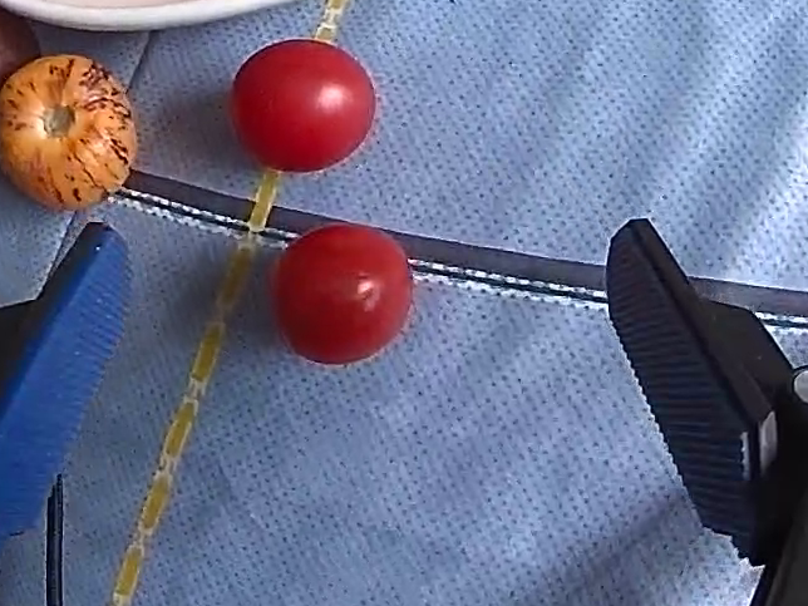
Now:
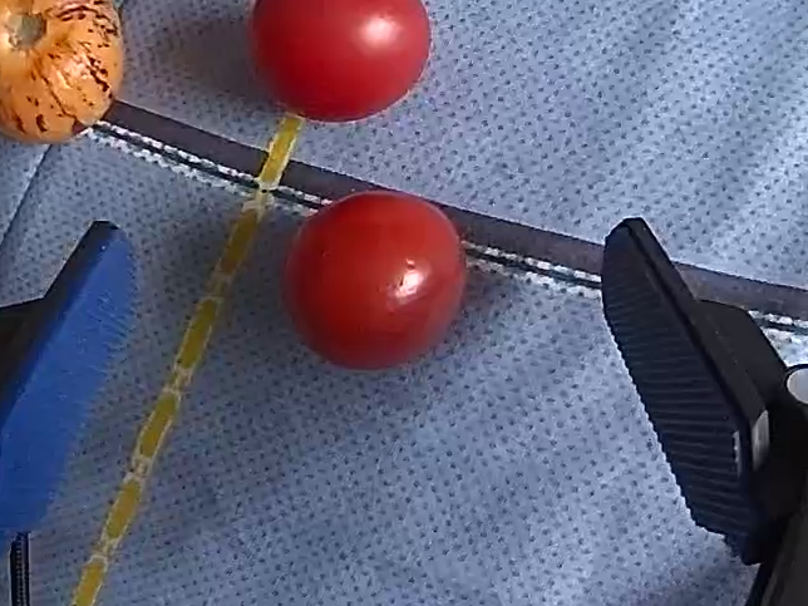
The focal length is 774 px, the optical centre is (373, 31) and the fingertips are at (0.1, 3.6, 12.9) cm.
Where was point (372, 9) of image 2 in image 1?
[327, 79]
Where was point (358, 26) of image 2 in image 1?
[316, 94]
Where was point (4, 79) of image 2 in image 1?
[44, 161]
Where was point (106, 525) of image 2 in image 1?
[141, 518]
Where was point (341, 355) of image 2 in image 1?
[321, 358]
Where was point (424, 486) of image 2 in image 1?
[397, 461]
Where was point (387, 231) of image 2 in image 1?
[347, 254]
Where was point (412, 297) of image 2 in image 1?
[373, 306]
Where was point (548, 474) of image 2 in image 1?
[498, 446]
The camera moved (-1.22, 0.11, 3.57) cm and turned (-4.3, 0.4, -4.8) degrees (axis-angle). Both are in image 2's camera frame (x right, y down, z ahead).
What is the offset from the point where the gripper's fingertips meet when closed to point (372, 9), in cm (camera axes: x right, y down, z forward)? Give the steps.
Same point in image 1: (327, 79)
Lens distortion: small
With the camera's turn undone = (327, 79) rotated by (4.3, -0.4, 4.8) degrees = (320, 17)
Shift in x = 320 − 372 = -52 px
Pixels from centre = 320 − 373 = -53 px
Depth = (focal length × move right − pixels from centre × move ahead) / shift = (774 × (-1.22) − (-53) × 3.57) / (-52) = (-944.28 − (-189.21)) / (-52) = -755.07 / (-52) = 14.5 cm
Right of the camera = (x − centre x) × depth / focal length = (372 − 373) × 14.5 / 774 = 0.0 cm
Down from the camera = (y − centre y) × depth / focal length = (9 − 31) × 14.5 / 774 = -0.4 cm
Offset = (right, down, depth) − fingertips = (0.0, -0.4, 14.5) − (0.1, 3.6, 12.9) = (-0.1, -4.0, 1.6) cm
Between the fingers? no
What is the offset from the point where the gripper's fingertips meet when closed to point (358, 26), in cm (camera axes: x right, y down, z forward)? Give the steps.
Same point in image 1: (316, 94)
Lens distortion: small
With the camera's turn undone = (316, 94) rotated by (4.3, -0.4, 4.8) degrees = (308, 31)
Shift in x = 308 − 358 = -50 px
Pixels from centre = 308 − 373 = -65 px
Depth = (focal length × move right − pixels from centre × move ahead) / shift = (774 × (-1.22) − (-65) × 3.57) / (-50) = (-944.28 − (-232.05)) / (-50) = -712.23 / (-50) = 14.2 cm
Right of the camera = (x − centre x) × depth / focal length = (358 − 373) × 14.2 / 774 = -0.3 cm
Down from the camera = (y − centre y) × depth / focal length = (26 − 31) × 14.2 / 774 = -0.1 cm
Offset = (right, down, depth) − fingertips = (-0.3, -0.1, 14.2) − (0.1, 3.6, 12.9) = (-0.4, -3.7, 1.3) cm
Between the fingers? no
